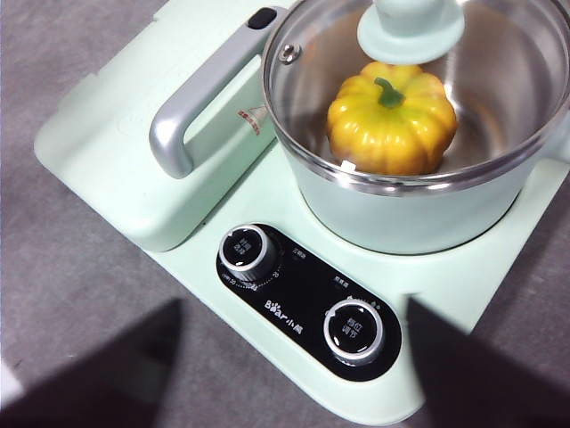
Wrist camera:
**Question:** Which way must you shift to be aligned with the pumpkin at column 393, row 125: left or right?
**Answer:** Right

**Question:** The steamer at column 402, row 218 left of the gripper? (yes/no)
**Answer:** No

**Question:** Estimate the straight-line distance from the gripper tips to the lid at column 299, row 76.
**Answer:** Approximately 0.170 metres

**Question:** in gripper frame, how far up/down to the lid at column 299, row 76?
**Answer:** 0.061 metres up

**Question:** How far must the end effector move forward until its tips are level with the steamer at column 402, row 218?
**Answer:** Approximately 0.089 metres

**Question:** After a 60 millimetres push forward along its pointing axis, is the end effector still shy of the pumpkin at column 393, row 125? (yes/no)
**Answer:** Yes

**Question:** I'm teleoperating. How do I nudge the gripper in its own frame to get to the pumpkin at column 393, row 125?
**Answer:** 0.059 metres right, then 0.034 metres up, then 0.138 metres forward

